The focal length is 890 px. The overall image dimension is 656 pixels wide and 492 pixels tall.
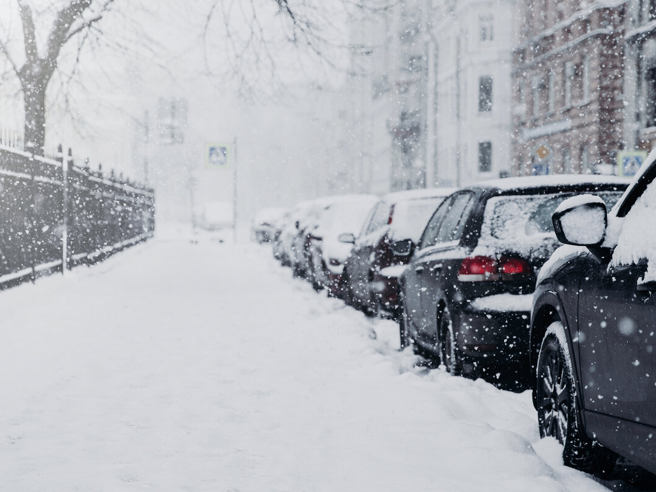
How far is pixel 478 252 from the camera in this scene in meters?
6.53

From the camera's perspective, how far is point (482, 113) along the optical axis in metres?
46.2

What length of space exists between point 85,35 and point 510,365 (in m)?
13.8

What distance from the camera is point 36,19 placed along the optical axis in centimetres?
1800

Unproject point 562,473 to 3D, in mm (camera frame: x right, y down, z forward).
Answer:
(1151, 1116, 4354)

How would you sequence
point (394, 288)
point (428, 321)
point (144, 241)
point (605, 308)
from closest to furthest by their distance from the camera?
1. point (605, 308)
2. point (428, 321)
3. point (394, 288)
4. point (144, 241)

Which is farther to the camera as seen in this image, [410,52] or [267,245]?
[410,52]

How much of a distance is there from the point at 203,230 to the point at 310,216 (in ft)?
118

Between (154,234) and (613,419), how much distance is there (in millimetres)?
36928

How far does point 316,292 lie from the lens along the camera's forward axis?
15.2 metres

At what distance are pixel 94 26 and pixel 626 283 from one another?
15873mm

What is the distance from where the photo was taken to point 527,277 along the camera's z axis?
6357 mm

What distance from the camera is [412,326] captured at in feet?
27.4

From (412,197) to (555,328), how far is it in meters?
6.41

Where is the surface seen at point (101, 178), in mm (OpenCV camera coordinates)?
(-5377, -1596, 21056)

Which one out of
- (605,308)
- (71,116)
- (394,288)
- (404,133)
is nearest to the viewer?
(605,308)

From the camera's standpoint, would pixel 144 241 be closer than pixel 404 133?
Yes

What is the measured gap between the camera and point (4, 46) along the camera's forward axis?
677 inches

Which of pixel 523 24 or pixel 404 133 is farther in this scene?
pixel 404 133

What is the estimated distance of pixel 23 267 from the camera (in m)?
12.6

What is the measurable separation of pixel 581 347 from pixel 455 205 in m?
3.73

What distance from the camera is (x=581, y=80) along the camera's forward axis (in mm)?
32645

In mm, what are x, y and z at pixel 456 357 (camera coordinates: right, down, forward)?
(973, 840, 6711)
